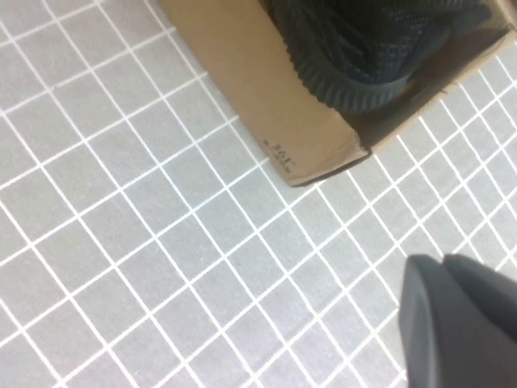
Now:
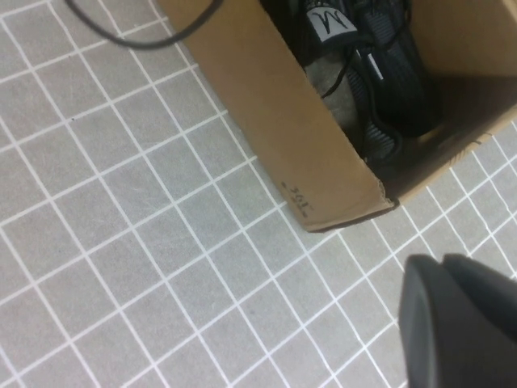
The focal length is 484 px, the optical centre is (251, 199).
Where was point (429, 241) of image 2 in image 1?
[404, 191]
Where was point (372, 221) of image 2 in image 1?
[348, 173]
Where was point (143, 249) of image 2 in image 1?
[132, 209]
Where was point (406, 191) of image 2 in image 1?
[379, 141]
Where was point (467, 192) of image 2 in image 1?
[439, 144]
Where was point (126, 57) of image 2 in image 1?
[103, 24]
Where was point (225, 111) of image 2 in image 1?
[204, 74]
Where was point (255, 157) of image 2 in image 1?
[236, 117]
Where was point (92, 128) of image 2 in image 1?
[75, 96]
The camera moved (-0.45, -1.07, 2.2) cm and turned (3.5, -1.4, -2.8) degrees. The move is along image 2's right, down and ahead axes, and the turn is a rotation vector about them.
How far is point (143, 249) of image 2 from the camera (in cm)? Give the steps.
Match in image 1: (132, 209)
Lens distortion: small
Corrected for the turn = (132, 209) rotated by (-3.5, 1.4, 2.8) degrees = (143, 233)
Disparity in y = 233 − 249 = -16 px
Pixels from centre = 233 − 199 = 34 px
Depth = (focal length × move down − pixels from centre × move ahead) ÷ disparity = (484 × (-1.07) − 34 × 2.2) ÷ (-16) = (-517.88 − 74.8) ÷ (-16) = -592.68 ÷ (-16) = 37.0 cm
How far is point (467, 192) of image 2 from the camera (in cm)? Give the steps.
Match in image 1: (439, 144)
Lens distortion: small
Corrected for the turn = (439, 144) rotated by (-3.5, 1.4, 2.8) degrees = (454, 183)
Disparity in x = 454 − 467 = -13 px
Pixels from centre = 454 − 251 = 203 px
Depth = (focal length × move right − pixels from centre × move ahead) ÷ disparity = (484 × (-0.45) − 203 × 2.2) ÷ (-13) = (-217.8 − 446.6) ÷ (-13) = -664.4 ÷ (-13) = 51.1 cm
